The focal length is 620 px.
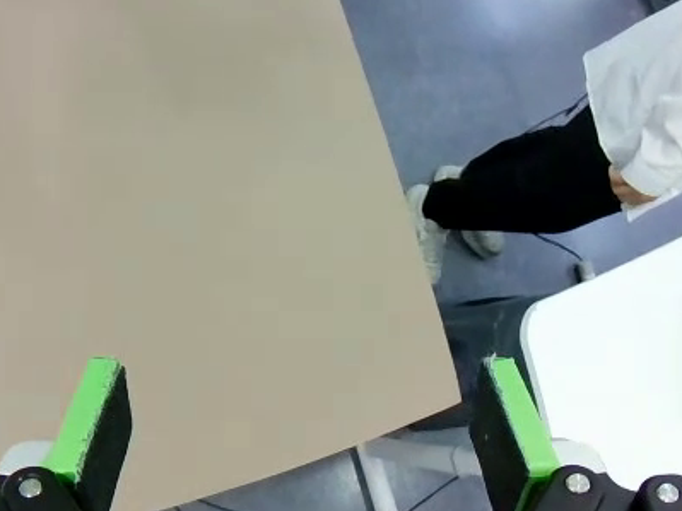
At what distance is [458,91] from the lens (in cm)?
201.6

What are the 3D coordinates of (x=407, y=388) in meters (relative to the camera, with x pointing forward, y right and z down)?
(0.712, 0.079, 0.156)

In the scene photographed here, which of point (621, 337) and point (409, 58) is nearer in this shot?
point (621, 337)

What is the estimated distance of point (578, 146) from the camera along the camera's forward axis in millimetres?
1158

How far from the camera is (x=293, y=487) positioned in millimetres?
1516

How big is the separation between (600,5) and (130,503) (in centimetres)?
277.7

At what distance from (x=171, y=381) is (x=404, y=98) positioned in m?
1.501

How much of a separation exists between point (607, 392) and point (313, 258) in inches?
19.87

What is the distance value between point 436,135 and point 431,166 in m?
0.115

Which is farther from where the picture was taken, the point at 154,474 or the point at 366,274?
the point at 366,274

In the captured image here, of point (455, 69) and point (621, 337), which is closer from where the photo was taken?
point (621, 337)

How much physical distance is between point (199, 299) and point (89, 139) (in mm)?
207

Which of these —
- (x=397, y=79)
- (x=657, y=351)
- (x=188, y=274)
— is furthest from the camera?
(x=397, y=79)

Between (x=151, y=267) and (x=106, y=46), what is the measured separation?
257 mm

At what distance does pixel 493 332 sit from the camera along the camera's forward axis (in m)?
1.346

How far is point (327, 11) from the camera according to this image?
767 mm

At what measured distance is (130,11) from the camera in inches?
25.71

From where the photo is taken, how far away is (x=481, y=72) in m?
2.081

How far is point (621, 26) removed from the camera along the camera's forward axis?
2546 millimetres

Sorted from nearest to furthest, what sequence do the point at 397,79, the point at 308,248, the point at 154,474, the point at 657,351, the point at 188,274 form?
the point at 154,474
the point at 188,274
the point at 308,248
the point at 657,351
the point at 397,79

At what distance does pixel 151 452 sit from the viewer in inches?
22.70

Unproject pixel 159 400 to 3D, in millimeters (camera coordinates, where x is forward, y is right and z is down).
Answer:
(590, -179, 147)

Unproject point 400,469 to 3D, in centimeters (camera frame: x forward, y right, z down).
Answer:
(164.9, 17.3, 59.3)
